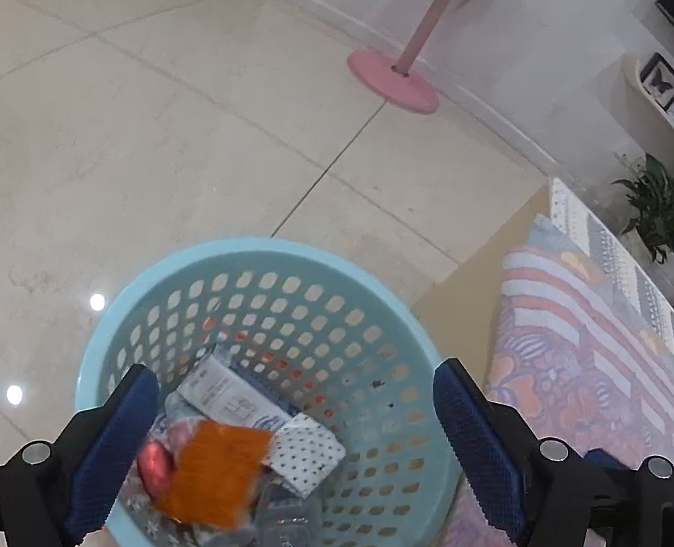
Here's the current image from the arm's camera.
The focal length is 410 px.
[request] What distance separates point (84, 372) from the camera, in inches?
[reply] 8.0
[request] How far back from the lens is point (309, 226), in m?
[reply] 0.824
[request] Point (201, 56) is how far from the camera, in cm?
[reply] 101.5
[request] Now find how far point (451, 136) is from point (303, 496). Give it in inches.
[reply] 51.4
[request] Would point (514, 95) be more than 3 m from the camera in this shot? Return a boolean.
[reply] false
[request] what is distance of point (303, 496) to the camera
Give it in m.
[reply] 0.313
